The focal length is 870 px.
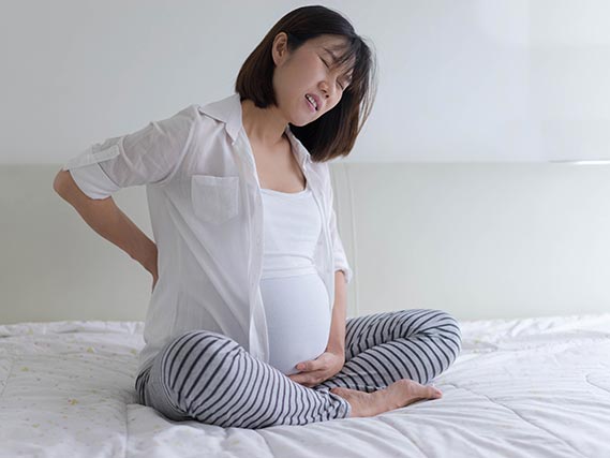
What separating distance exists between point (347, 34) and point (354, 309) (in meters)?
0.77

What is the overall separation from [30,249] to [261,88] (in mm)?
731

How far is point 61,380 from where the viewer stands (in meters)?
1.35

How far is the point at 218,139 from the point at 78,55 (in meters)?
0.81

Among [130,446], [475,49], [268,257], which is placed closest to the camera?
[130,446]

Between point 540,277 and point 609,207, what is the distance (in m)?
0.25

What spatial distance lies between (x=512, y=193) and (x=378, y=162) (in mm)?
328

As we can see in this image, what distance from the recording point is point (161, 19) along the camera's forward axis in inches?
79.9

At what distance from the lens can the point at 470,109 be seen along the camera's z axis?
221 centimetres

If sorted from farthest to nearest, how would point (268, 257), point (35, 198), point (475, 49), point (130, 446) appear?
point (475, 49) > point (35, 198) > point (268, 257) > point (130, 446)

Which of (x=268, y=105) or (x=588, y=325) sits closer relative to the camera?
(x=268, y=105)

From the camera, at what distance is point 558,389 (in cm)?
127

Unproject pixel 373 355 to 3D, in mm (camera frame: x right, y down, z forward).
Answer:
(110, 203, 1389)

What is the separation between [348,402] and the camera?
4.07 ft

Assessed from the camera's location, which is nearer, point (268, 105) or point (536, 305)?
point (268, 105)

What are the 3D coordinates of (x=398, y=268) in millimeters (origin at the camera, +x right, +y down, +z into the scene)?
(216, 92, 2001)

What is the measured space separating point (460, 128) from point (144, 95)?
2.61 ft

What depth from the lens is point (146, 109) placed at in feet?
6.65

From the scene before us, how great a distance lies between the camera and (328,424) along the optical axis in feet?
3.61

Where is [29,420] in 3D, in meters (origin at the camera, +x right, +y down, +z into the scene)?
(-0.35, 0.24, 1.10)

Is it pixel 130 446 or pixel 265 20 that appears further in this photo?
pixel 265 20

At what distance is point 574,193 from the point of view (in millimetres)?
2090

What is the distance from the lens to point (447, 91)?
2198 millimetres
